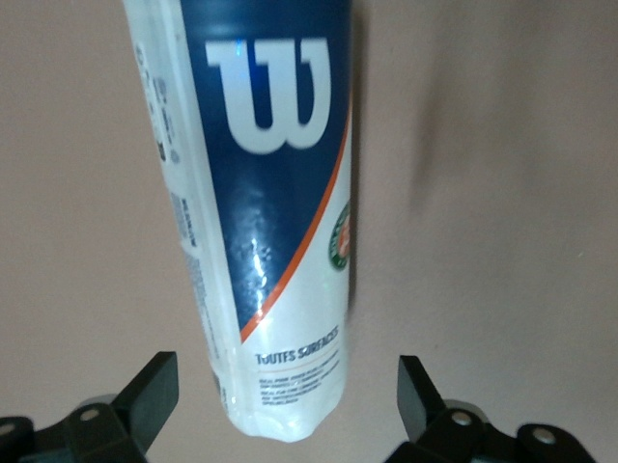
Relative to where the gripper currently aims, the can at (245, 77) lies 0.01 m to the left and 0.11 m up.
